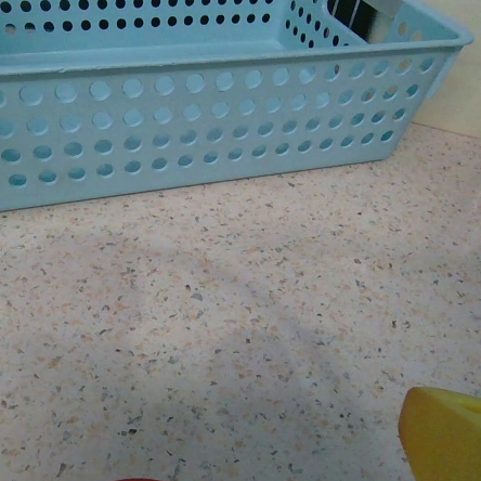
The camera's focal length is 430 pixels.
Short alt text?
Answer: Light blue plastic basket on a speckled surface
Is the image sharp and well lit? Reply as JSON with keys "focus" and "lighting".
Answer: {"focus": "slightly soft", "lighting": "adequate, somewhat dim"}
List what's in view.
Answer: Perforated blue basket, speckled surface, yellow object at right edge, red object at bottom edge
How deep is the light blue basket at [182, 132] relative to the fingertips, in the gripper's pointing direction?
Answer: 152mm
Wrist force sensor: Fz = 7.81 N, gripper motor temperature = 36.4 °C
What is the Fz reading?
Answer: 7.81 N
